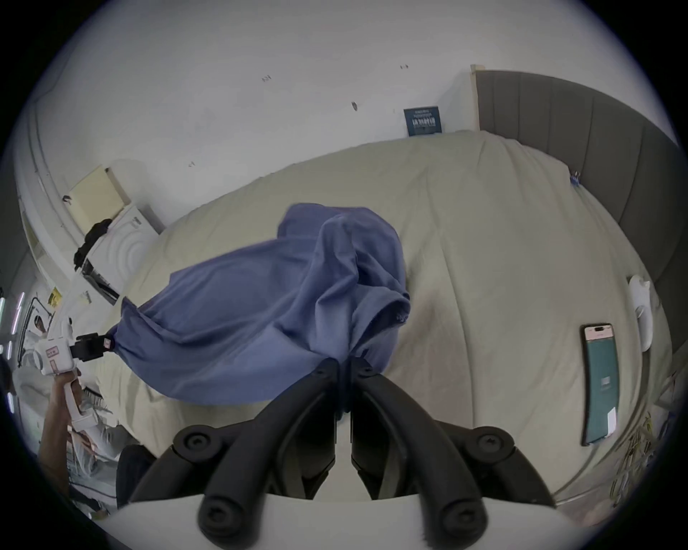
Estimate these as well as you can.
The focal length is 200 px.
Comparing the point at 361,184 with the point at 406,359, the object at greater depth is the point at 361,184.
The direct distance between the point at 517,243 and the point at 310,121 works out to 98.9 centimetres.
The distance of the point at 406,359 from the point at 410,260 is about 14.7 centimetres.
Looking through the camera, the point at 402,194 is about 40.9 centimetres away.
